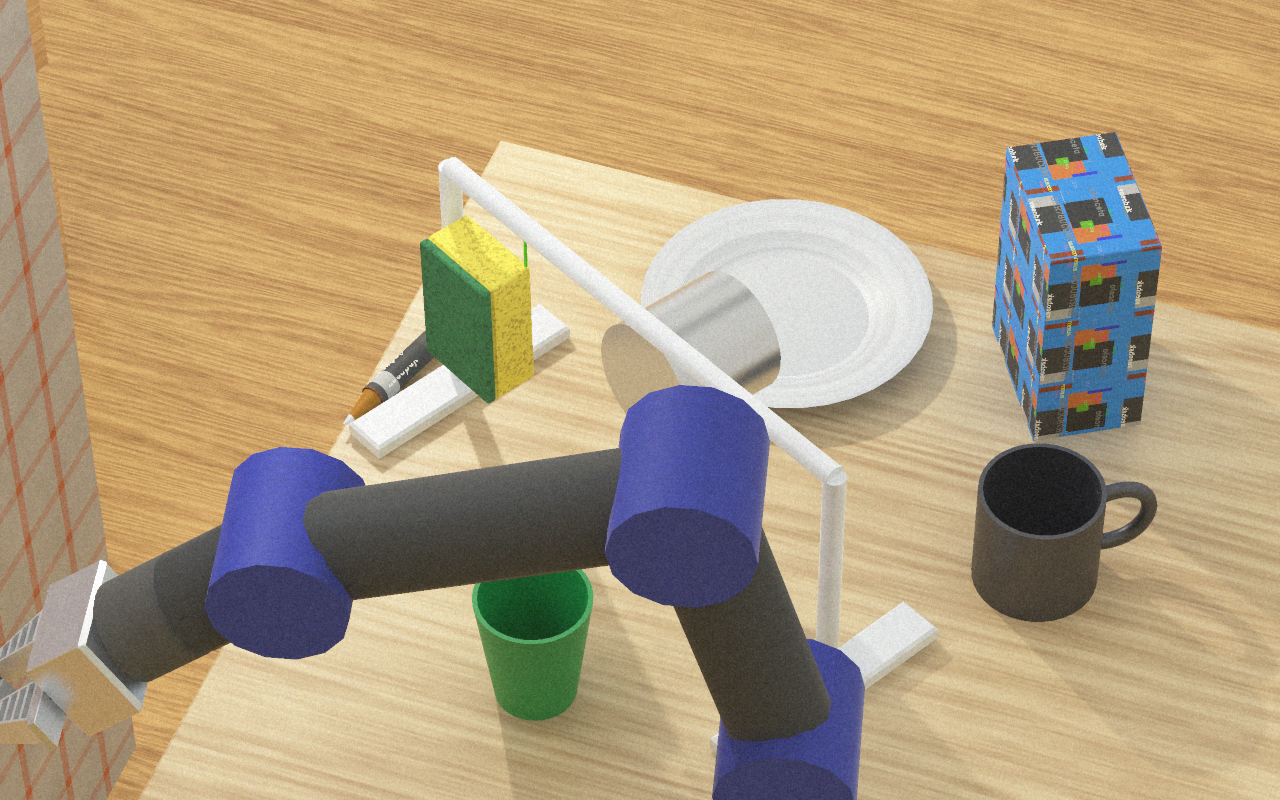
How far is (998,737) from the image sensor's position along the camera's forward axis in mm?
2498

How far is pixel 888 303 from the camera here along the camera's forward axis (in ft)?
8.96

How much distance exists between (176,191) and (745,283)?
136.5 centimetres

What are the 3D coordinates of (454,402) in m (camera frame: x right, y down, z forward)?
(-0.118, 0.002, 2.673)

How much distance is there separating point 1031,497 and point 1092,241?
164mm

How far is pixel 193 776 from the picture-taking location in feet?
8.14

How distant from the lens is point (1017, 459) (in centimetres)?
255.9

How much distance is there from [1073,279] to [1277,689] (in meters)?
0.28

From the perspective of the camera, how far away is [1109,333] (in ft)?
8.53

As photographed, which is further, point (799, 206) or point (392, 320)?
point (392, 320)

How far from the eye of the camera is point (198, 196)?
4.01m

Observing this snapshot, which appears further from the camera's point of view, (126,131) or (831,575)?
(126,131)

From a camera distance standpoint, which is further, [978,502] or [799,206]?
[799,206]

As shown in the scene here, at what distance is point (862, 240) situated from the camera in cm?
276.5

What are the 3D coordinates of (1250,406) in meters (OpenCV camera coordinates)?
(0.391, 0.004, 2.681)

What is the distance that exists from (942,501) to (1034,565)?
121 millimetres

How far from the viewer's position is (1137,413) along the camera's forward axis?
8.730 ft

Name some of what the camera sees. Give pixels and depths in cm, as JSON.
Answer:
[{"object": "cup", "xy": [534, 639], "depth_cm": 252.9}, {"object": "marker", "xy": [392, 378], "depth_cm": 267.9}]
